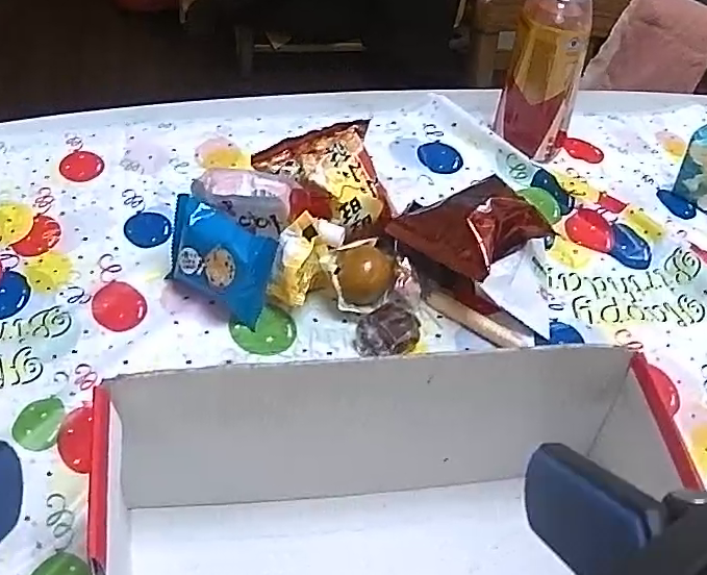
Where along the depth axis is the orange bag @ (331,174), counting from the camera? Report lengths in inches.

Roughly 22.8 in from the viewpoint.

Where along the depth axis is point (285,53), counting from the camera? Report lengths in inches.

Roughly 89.9 in from the viewpoint.

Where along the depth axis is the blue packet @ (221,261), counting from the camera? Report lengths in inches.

Roughly 20.1 in from the viewpoint.

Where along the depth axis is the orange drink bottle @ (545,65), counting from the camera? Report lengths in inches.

Roughly 25.9 in from the viewpoint.

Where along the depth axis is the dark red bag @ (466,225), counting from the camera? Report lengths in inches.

Roughly 20.5 in from the viewpoint.

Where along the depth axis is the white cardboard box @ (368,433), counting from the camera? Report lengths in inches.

Roughly 15.9 in from the viewpoint.

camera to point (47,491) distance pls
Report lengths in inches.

16.1 in, roughly.

